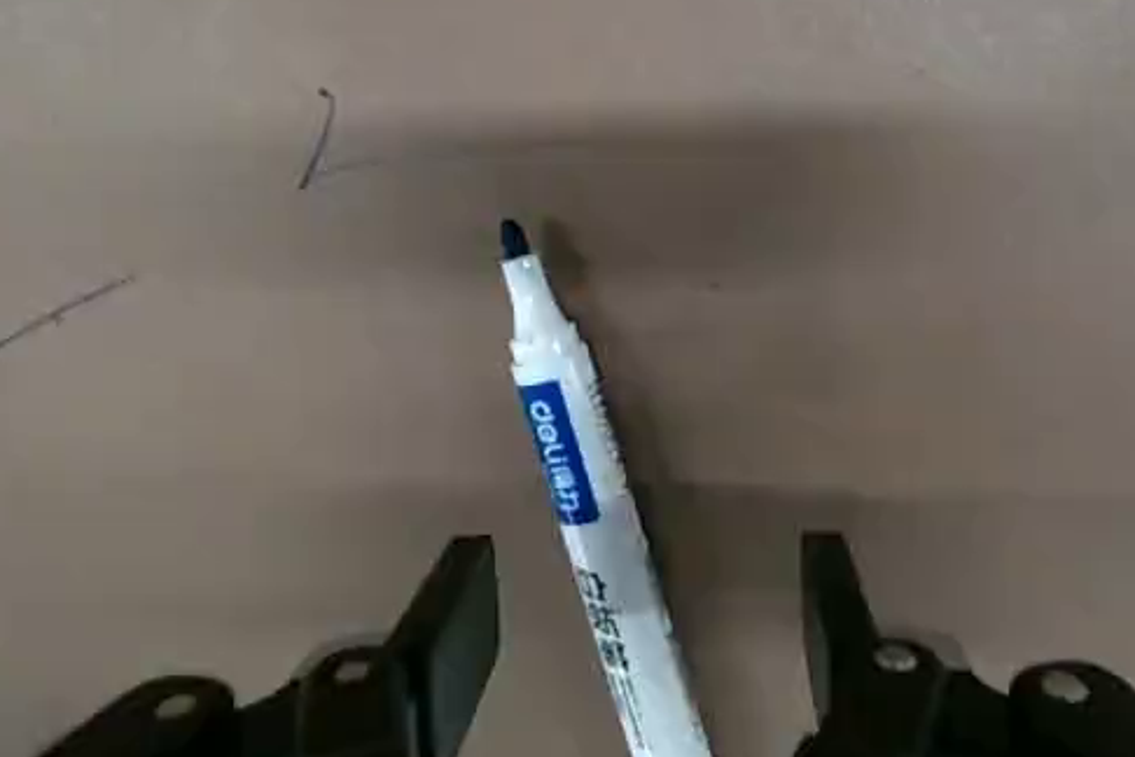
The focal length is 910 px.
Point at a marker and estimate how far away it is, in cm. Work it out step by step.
Pixel: (603, 538)
Edge pixels: (562, 528), (633, 506)
Size in the image = √((633 - 562)² + (528 - 506)²) = 74 px
Real size ≈ 1.4 cm
Distance from the camera = focal length · real size / size in the image = 910 · 1.4 / 74 = 17.2 cm
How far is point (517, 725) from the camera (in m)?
0.19
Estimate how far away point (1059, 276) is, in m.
0.16
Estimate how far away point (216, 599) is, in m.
0.20
